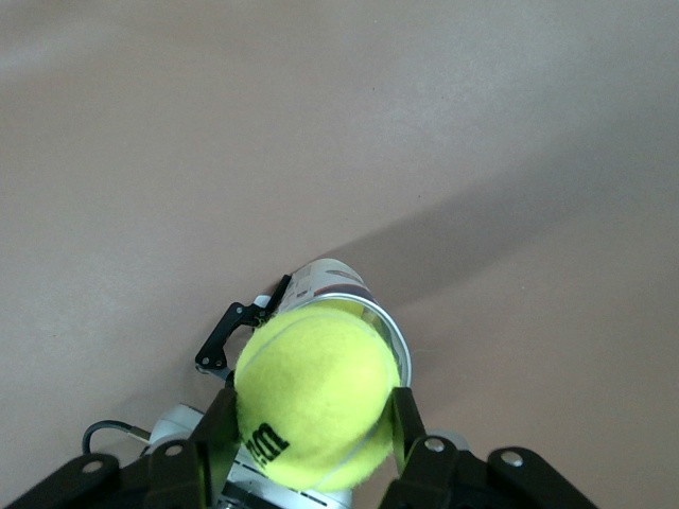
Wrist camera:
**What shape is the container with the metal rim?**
It is shaped like a cylinder, with a round open end.

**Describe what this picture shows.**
A gripper holds a yellow-green tennis ball at the open end of a ball can, with other robot hardware below and a plain beige-grey surface behind.

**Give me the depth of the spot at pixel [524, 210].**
The spot at pixel [524, 210] has a depth from the camera of 15.8 inches.

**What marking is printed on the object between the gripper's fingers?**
It has black lettering printed on it, partly turned out of view.

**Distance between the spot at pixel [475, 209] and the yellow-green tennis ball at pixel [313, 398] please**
The segment joining the spot at pixel [475, 209] and the yellow-green tennis ball at pixel [313, 398] has a length of 12.1 inches.

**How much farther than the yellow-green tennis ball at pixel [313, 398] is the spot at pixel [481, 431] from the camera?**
The additional distance from the camera to the spot at pixel [481, 431], beyond the yellow-green tennis ball at pixel [313, 398], is 11.3 inches.

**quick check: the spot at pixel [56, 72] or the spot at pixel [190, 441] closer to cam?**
Out of the spot at pixel [56, 72] and the spot at pixel [190, 441], closest to the camera is the spot at pixel [190, 441].

